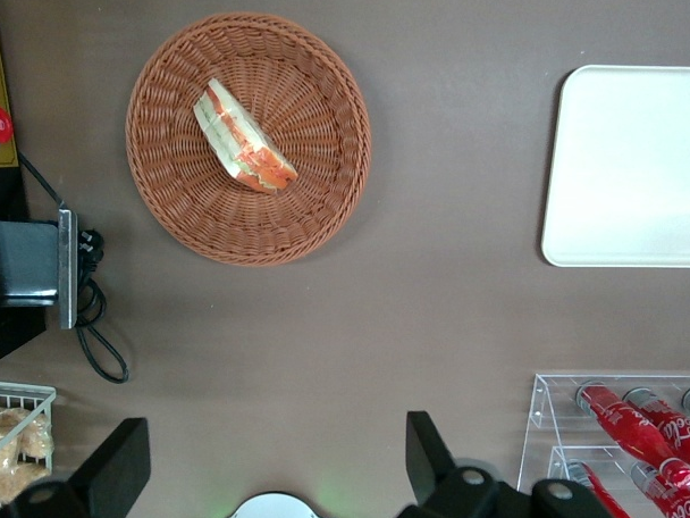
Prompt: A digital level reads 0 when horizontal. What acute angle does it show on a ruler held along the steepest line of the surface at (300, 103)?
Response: about 1 deg

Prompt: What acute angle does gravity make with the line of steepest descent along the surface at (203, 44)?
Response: about 30 deg

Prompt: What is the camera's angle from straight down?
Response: about 14 deg

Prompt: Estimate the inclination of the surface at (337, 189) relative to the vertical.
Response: about 38 deg

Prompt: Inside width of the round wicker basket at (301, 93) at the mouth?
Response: about 0.274m

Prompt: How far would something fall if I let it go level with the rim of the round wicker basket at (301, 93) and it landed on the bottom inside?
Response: about 0.043m

